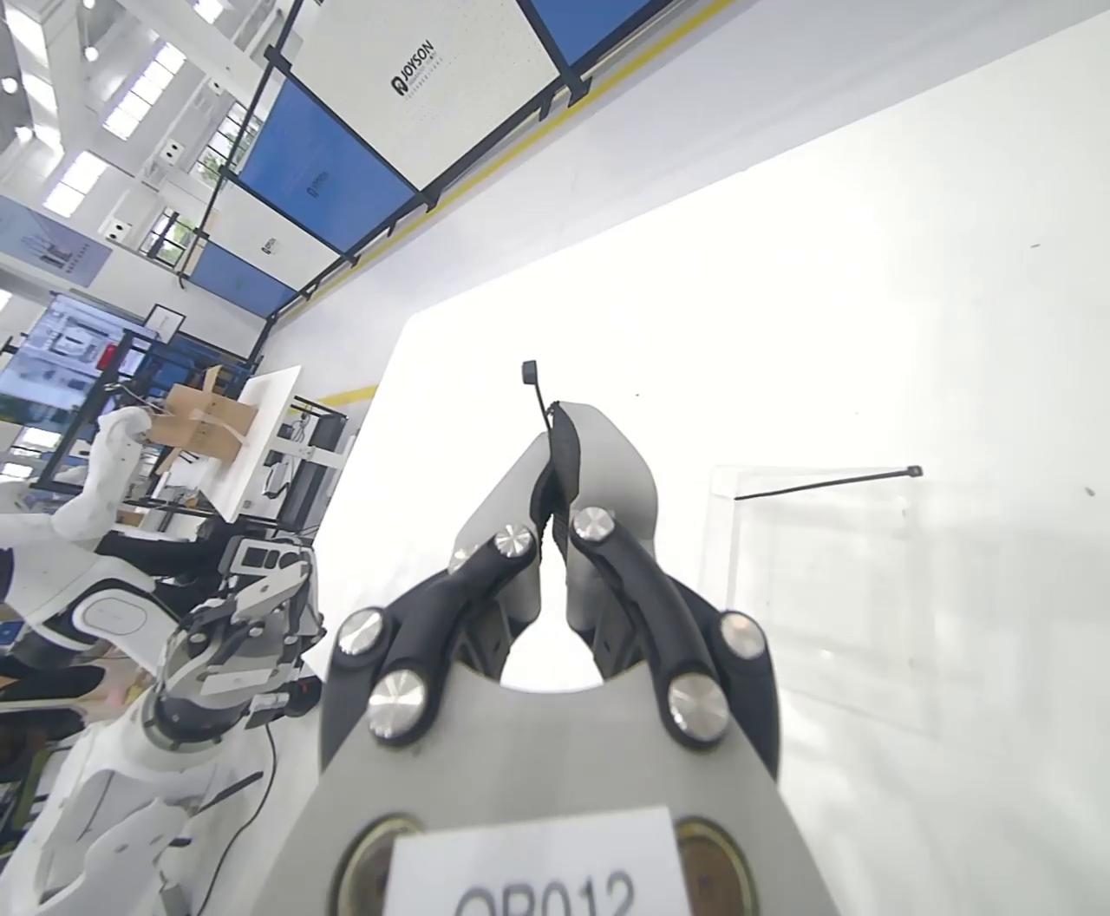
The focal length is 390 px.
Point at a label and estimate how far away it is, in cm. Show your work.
Position in the image: (534, 853)
Endpoints: (390, 861), (680, 861)
Span in pixels = 680 - 390 = 290 px
True span ≈ 3.3 cm
Depth = focal length · true span / span in pixels = 390 · 3.3 / 290 = 4.4 cm
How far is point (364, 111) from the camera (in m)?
2.321
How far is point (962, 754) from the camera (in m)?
0.168
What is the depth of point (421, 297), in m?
2.382
